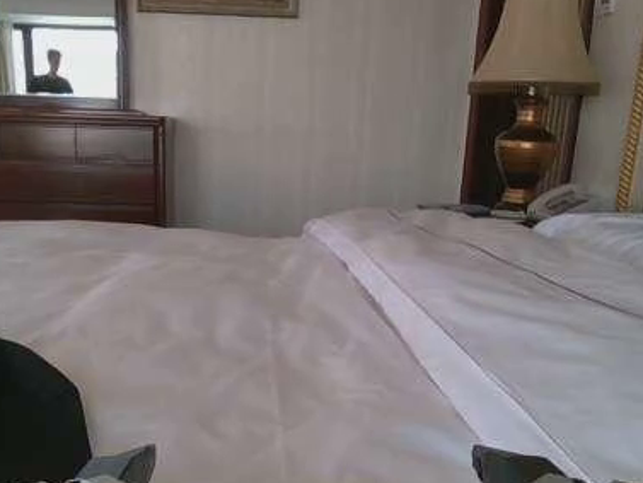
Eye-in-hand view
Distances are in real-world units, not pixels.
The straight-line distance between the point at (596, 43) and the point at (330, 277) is 1.72 metres.
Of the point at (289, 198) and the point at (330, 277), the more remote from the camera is the point at (289, 198).
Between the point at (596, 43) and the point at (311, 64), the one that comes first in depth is the point at (596, 43).
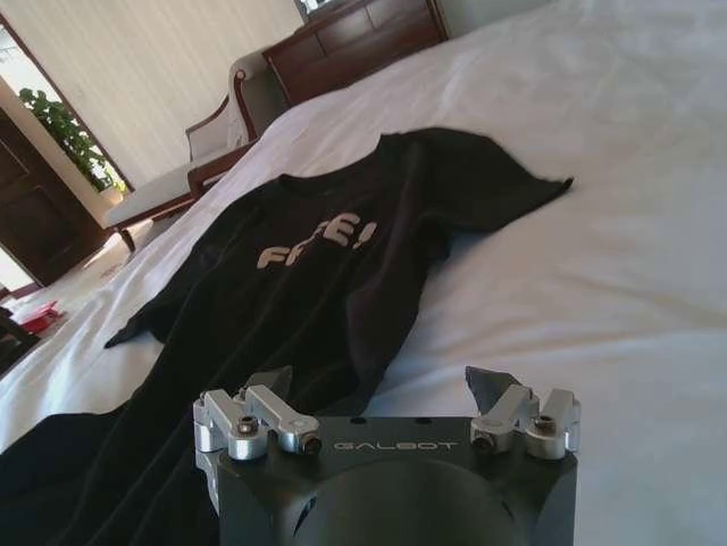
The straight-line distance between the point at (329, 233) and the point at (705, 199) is 0.34 metres.
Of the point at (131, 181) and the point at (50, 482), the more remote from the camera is the point at (131, 181).
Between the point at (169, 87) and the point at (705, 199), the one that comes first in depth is the point at (705, 199).
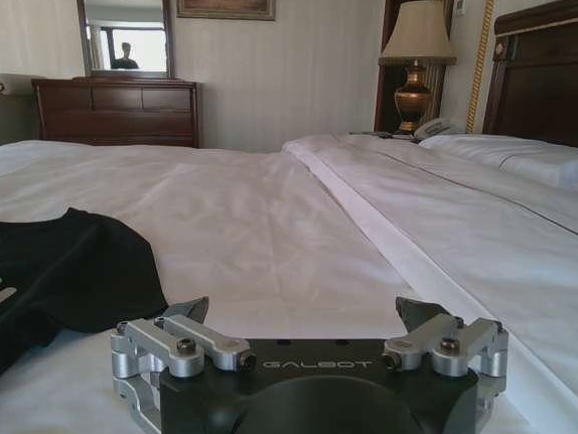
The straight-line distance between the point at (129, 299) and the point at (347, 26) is 3.34 metres.
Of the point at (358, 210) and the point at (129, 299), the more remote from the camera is the point at (358, 210).
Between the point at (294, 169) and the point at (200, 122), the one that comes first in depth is the point at (294, 169).
